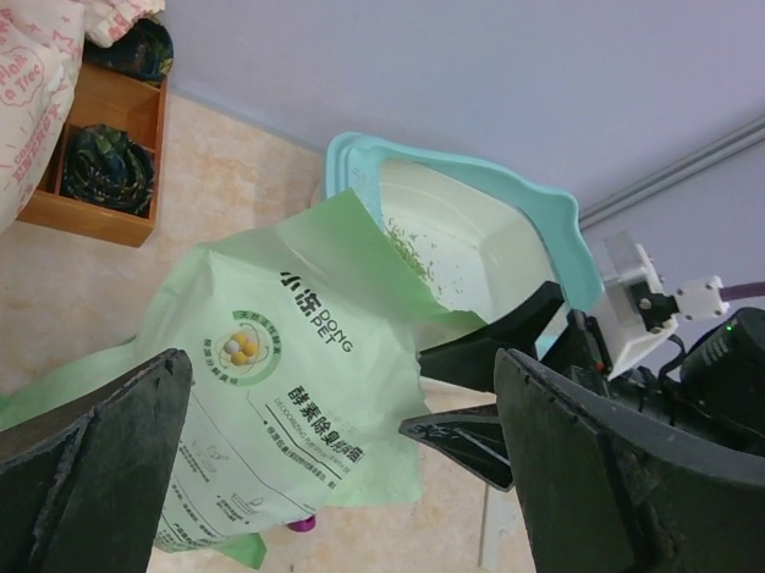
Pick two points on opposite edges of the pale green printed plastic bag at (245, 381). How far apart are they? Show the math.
True span ≈ 19.7 cm
Opposite edges: (169, 276), (335, 504)
Span in pixels = √((335 - 169)² + (504 - 276)²) = 282 px
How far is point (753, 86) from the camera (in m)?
0.767
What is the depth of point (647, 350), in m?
0.297
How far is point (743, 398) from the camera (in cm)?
29.3
